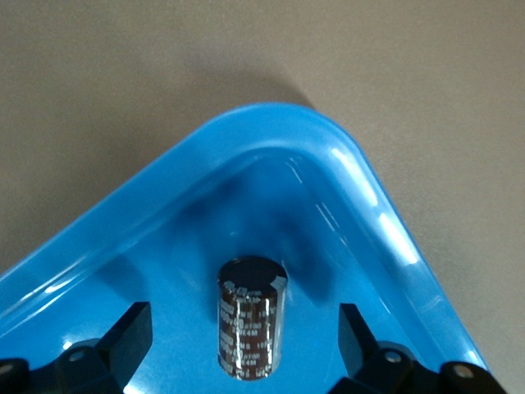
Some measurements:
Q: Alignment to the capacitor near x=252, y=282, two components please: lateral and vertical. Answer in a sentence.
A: Lining the jaws up with the capacitor requires a translation of 5 millimetres right and 31 millimetres up.
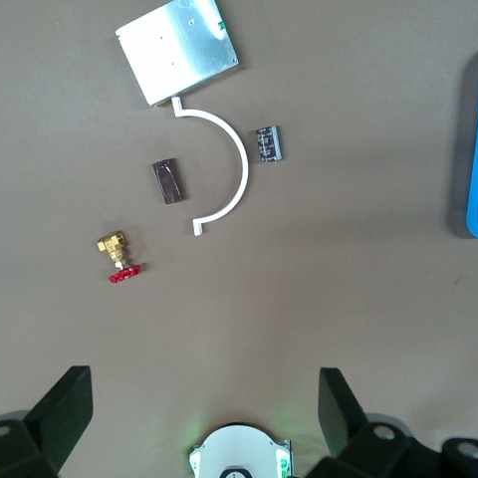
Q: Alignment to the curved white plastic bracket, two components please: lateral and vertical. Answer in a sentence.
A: Lining the jaws up with the curved white plastic bracket requires a translation of 57 millimetres left and 209 millimetres up.
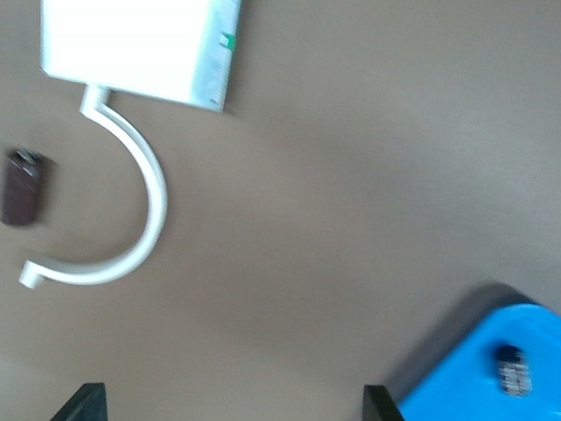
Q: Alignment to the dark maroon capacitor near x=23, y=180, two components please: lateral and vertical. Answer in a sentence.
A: Lining the jaws up with the dark maroon capacitor near x=23, y=180 requires a translation of 188 millimetres left and 98 millimetres up.
